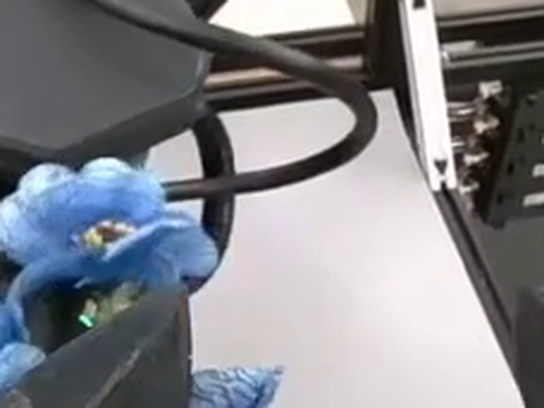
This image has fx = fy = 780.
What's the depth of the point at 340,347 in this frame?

Approximately 466 mm.

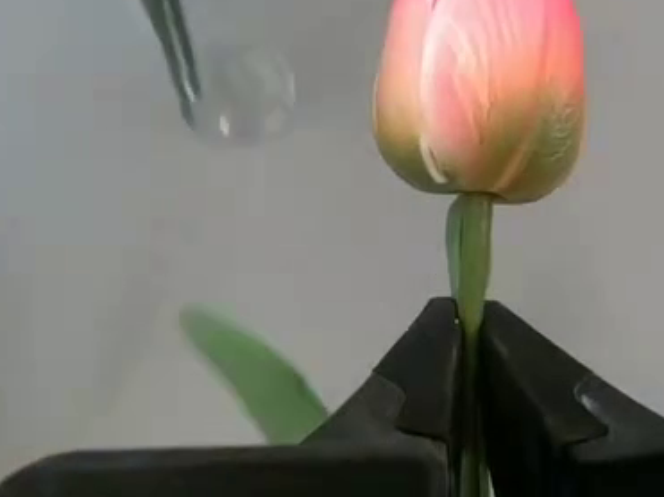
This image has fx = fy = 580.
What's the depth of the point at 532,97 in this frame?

Approximately 86 mm.

